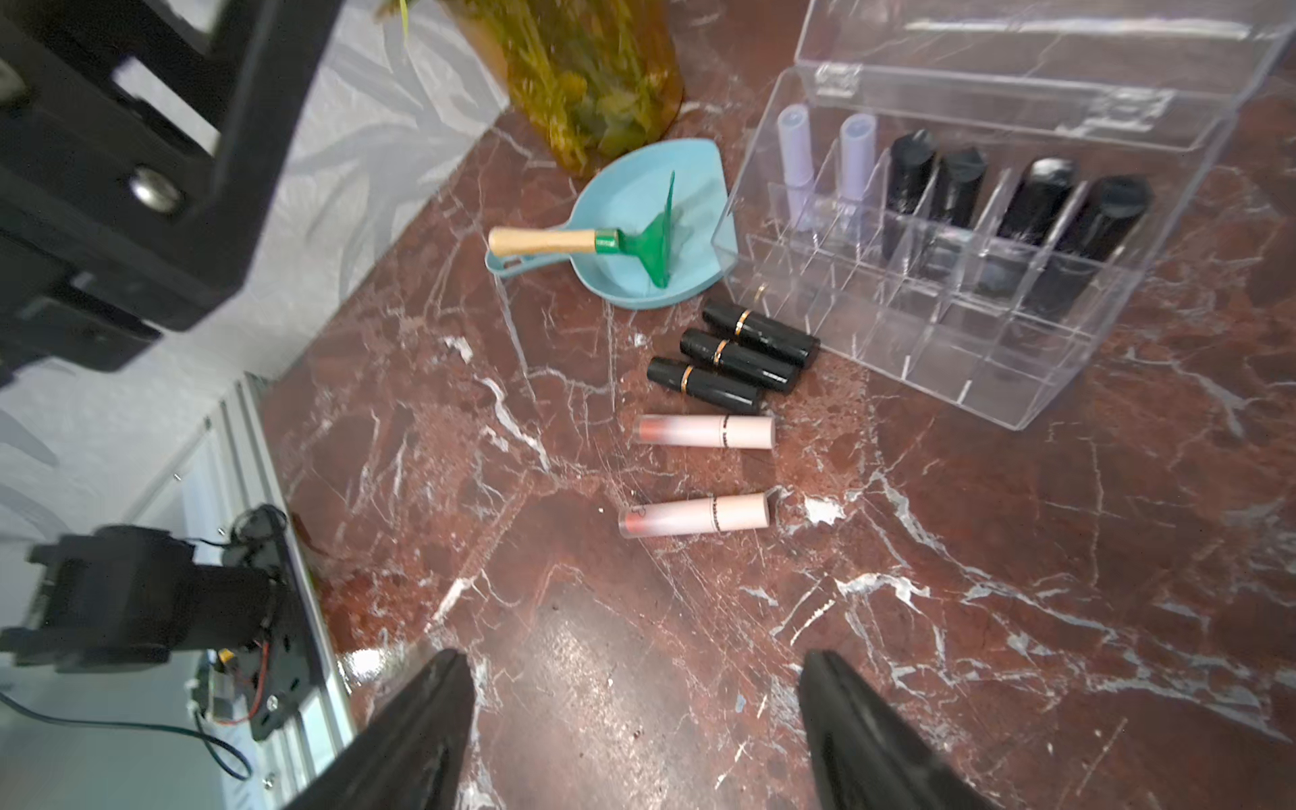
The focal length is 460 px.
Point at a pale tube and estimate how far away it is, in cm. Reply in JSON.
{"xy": [704, 516], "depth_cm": 26.9}
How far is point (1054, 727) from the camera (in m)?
0.20
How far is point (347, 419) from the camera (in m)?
0.47
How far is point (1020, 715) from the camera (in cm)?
20.0
